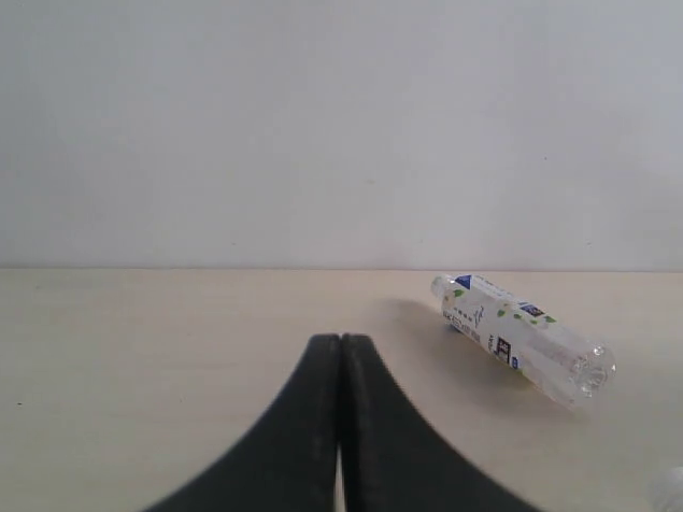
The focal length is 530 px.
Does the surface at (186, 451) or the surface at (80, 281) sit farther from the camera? The surface at (80, 281).
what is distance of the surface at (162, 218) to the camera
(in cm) 65.3 cm.
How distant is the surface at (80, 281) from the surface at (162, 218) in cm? 12.1 cm.
